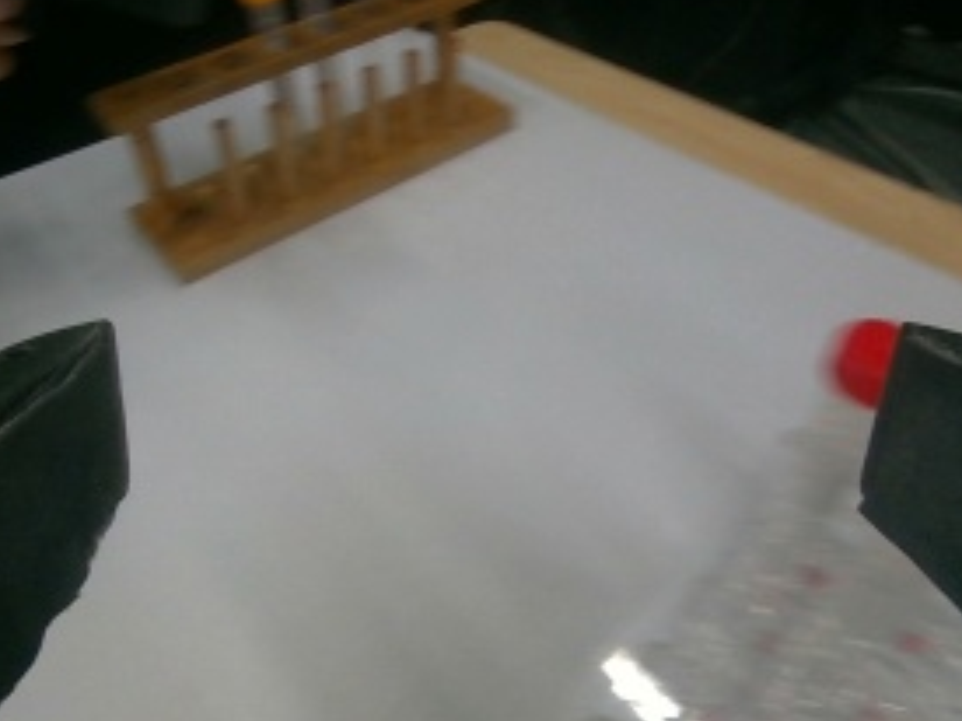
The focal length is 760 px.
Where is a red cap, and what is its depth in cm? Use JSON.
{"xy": [869, 358], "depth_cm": 17.2}
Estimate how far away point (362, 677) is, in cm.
24.9
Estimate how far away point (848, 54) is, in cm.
150.3
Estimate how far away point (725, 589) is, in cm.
26.4
